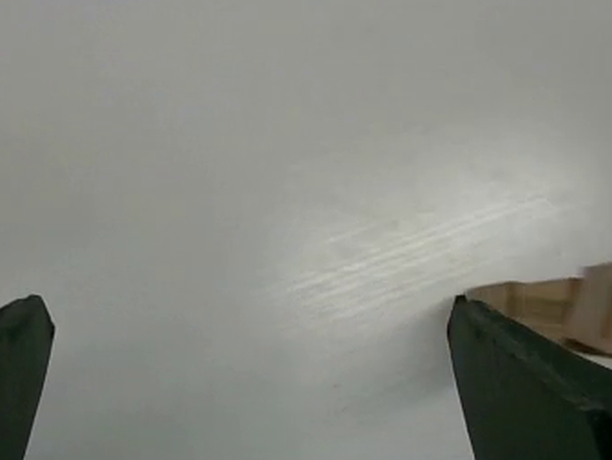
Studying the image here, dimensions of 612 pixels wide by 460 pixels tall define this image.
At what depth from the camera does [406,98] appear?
41.3 centimetres

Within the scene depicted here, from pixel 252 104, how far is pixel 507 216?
0.16 metres

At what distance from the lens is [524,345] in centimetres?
11.2

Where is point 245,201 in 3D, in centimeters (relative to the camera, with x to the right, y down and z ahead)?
(-3.4, -1.6, 39.6)

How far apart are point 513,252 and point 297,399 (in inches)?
5.78

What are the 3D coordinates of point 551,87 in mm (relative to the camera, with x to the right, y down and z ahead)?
(144, -84, 422)

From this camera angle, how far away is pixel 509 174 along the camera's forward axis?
0.41m

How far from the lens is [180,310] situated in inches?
15.14

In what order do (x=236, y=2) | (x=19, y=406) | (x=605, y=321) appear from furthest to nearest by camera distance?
1. (x=236, y=2)
2. (x=605, y=321)
3. (x=19, y=406)

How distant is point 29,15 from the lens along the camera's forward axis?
39.7 centimetres

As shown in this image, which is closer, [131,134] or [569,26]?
[131,134]

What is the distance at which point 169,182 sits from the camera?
0.39 m

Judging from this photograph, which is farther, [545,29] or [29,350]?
[545,29]

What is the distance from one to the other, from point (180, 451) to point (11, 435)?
262 mm

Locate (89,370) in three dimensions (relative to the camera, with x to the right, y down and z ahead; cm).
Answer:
(-11.6, 7.5, 37.5)

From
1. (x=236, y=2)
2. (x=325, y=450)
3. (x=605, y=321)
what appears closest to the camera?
(x=605, y=321)

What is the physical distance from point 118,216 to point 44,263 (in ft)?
0.15

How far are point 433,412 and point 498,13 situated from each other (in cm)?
23.5

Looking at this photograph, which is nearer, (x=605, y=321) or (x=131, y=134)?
(x=605, y=321)

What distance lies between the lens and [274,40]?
0.41 metres

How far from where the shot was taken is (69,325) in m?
0.38

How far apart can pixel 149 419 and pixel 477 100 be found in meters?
0.26

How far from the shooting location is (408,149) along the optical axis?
16.10 inches
